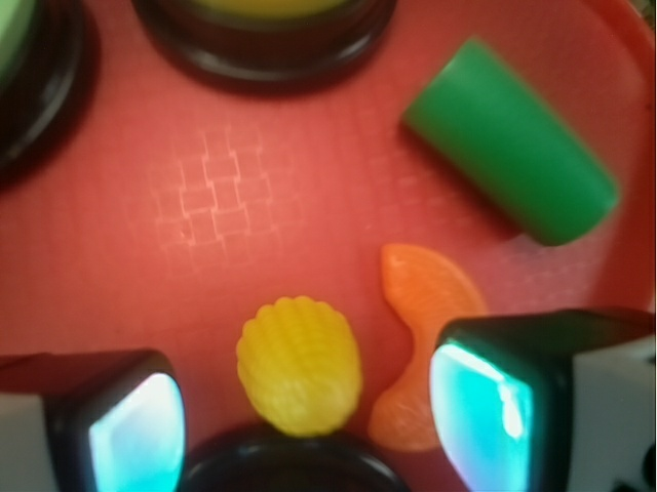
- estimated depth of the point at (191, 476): 84 millimetres.
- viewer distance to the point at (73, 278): 94 millimetres.
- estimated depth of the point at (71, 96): 96 millimetres.
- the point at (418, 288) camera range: 98 millimetres.
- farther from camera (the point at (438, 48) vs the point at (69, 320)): The point at (438, 48).
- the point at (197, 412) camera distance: 95 millimetres.
